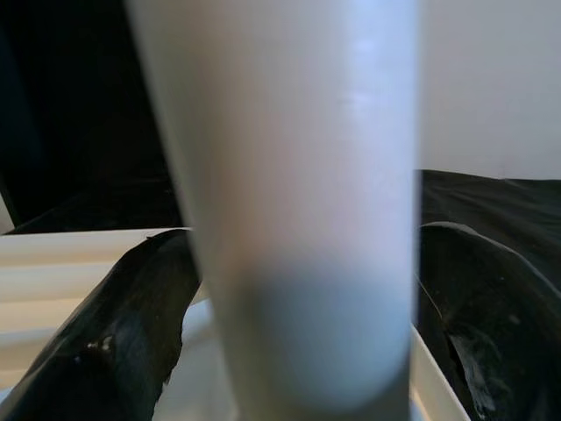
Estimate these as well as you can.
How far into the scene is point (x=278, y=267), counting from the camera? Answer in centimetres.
6.0
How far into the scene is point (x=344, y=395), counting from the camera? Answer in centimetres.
6.5
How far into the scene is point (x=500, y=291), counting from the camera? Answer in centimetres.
6.2
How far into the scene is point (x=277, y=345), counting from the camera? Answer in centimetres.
6.5
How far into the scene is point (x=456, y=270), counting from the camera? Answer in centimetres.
7.3
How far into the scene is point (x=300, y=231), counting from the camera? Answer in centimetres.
5.8
